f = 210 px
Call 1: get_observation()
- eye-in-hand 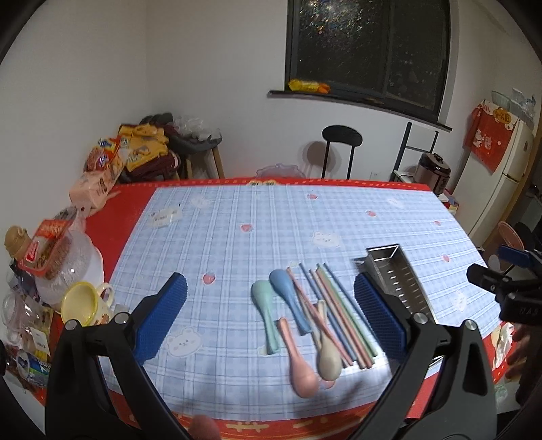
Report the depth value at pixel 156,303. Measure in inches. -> around 3.1 in
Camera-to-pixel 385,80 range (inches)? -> around 43.6 in
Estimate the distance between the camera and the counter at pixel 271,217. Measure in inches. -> around 21.1 in
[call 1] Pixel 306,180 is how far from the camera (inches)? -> around 26.7 in
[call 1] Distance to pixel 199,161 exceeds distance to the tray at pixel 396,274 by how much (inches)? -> around 36.4 in
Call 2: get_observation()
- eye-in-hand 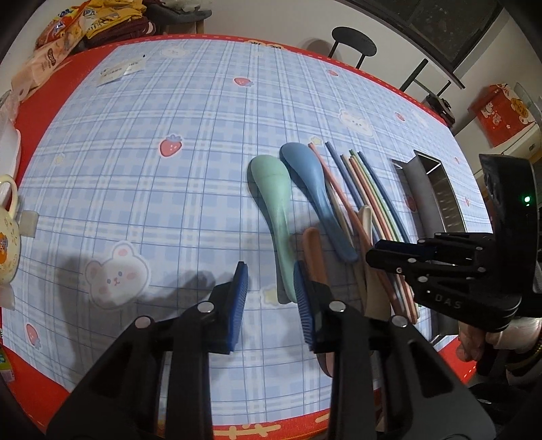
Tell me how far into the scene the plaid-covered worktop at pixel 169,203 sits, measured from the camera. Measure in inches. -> around 6.8 in
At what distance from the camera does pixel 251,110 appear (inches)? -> around 9.5 in
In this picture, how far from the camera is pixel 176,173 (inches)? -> around 7.2 in
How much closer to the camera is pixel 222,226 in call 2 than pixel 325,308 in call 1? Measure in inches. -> 6.6 in
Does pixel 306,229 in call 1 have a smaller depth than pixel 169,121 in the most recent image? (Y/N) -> N
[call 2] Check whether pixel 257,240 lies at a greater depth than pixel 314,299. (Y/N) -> Y
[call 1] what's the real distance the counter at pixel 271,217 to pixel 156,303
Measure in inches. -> around 18.2 in
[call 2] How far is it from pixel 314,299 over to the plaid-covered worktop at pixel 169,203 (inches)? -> around 5.9 in
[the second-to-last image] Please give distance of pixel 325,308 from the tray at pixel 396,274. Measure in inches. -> around 7.8 in
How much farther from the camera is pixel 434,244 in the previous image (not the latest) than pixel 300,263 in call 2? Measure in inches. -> 13.8 in
